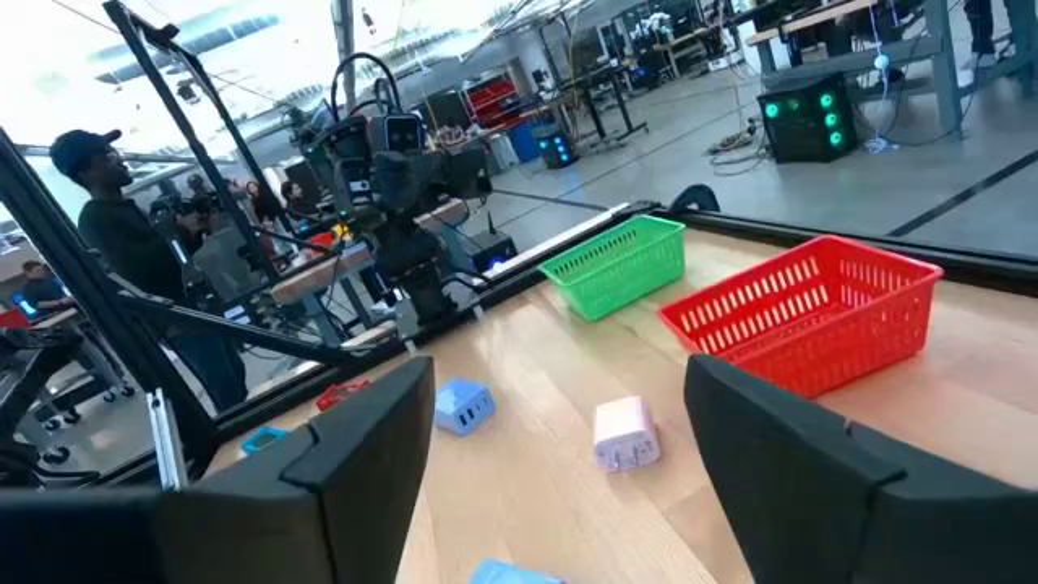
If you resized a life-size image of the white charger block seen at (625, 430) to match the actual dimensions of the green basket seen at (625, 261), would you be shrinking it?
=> no
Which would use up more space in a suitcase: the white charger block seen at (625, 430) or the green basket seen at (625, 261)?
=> the green basket
